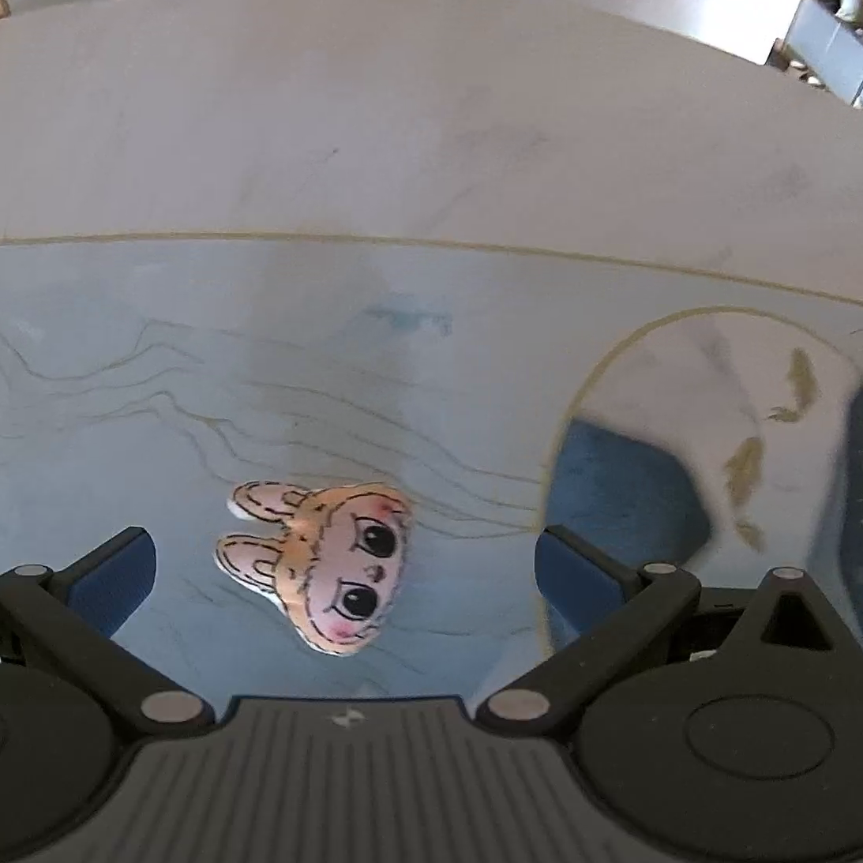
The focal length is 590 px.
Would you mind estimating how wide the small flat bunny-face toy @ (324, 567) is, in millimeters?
About 52 millimeters across.

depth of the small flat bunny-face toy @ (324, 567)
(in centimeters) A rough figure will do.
Somewhere near 16 centimeters.

